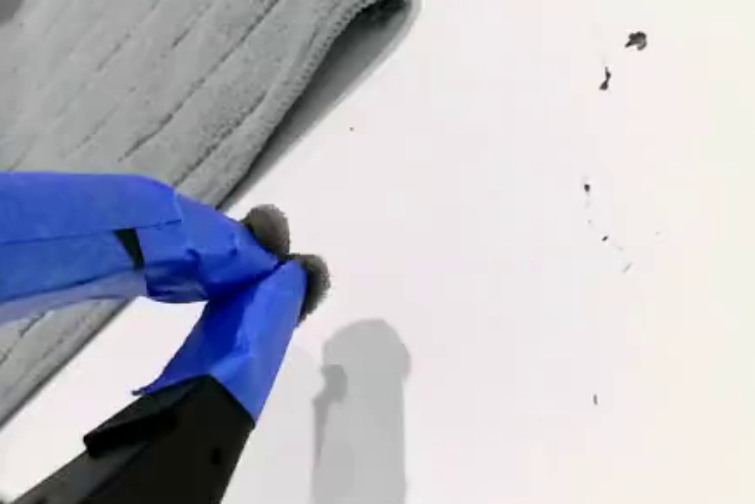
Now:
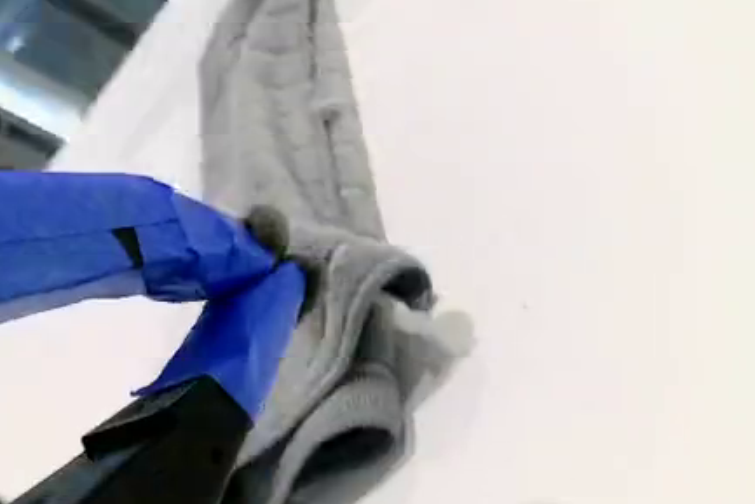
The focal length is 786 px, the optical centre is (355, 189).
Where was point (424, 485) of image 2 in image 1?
hidden
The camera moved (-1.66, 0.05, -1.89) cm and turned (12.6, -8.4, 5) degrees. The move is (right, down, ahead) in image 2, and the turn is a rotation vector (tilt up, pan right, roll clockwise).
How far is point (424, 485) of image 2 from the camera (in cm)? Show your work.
Same point in image 1: hidden, so can't triangulate
Depth ≈ 19.5 cm
